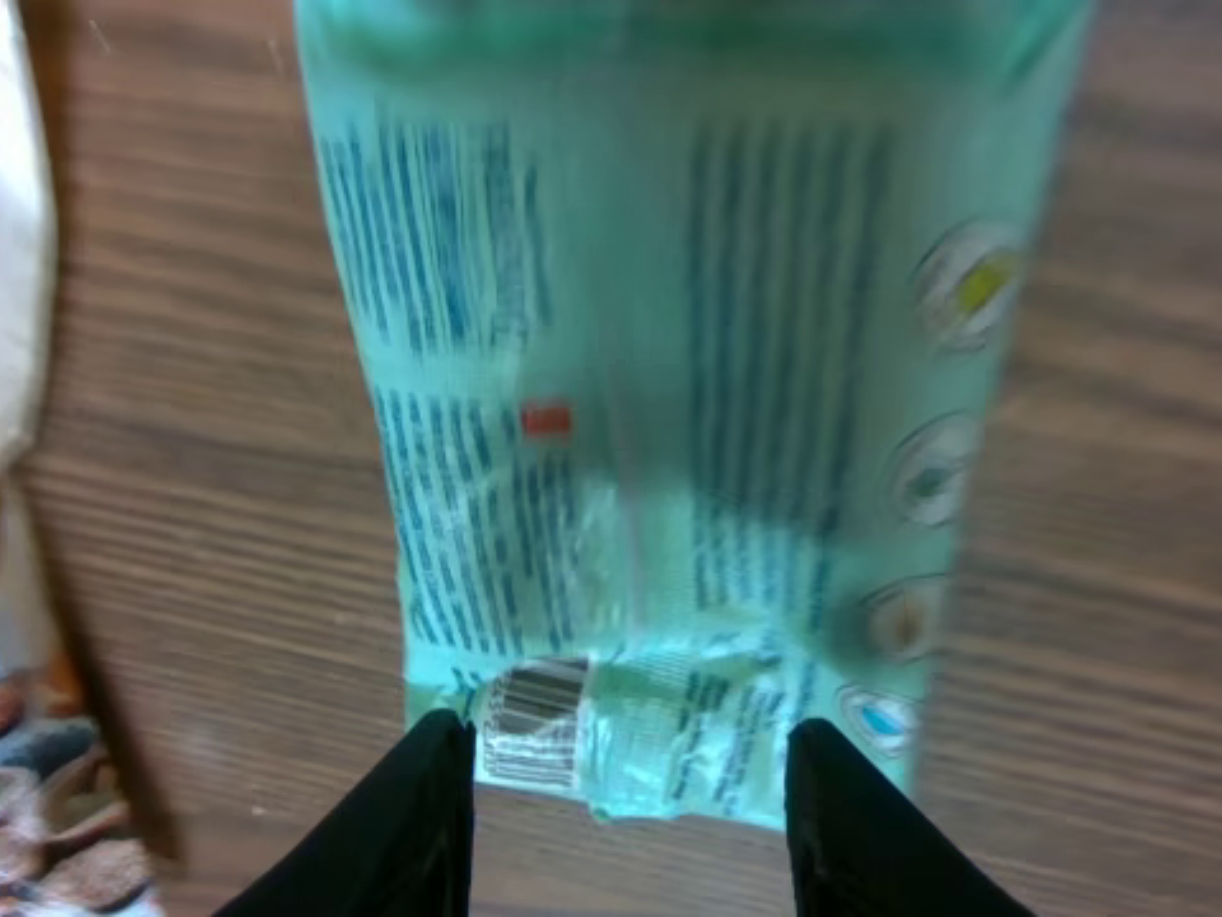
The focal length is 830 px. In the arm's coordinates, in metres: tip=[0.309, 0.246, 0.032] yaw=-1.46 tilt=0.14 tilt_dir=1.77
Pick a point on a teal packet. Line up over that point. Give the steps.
Teal packet: pixel (686, 202)
Going straight down, the gripper lands at: (681, 601)
Gap right in the picture ≈ -0.002 m
Gap up in the picture ≈ 0.057 m
Picture right, in the arm's axes = (cos(yaw), sin(yaw)) = (cos(-1.46), sin(-1.46)) = (0.111, -0.994)
Picture up, in the arm's axes = (-sin(yaw), cos(yaw)) = (0.994, 0.111)
Move = gap right · picture right + gap up · picture up = -0.002 · (0.111, -0.994) + 0.057 · (0.994, 0.111) = (0.056, 0.008) m
Goal = tip + move = (0.309, 0.246) + (0.056, 0.008) = (0.365, 0.254) m
Length of the move = √(0.056² + 0.008²) = 0.057 m
Lined up before the move (within 0.02 m)? 0.057 ≥ 0.02, so no
